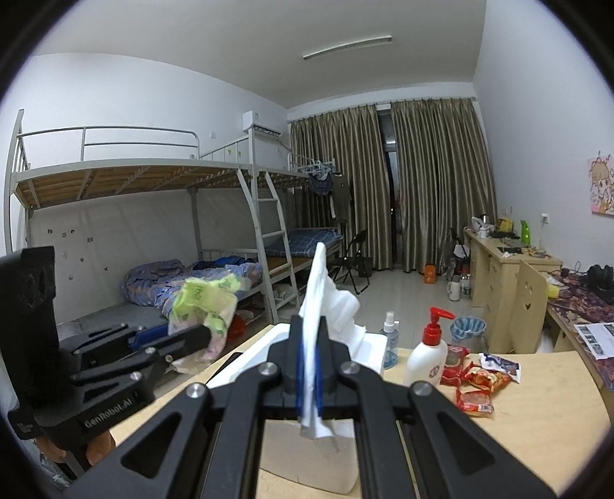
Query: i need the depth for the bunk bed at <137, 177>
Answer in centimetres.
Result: ~134.3 cm
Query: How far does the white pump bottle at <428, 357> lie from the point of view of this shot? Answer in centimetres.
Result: ~27.8 cm
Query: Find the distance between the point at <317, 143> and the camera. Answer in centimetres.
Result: ~377.7 cm
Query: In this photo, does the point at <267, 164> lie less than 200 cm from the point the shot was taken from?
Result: no
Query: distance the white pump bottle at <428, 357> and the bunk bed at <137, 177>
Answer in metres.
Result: ~1.946 m
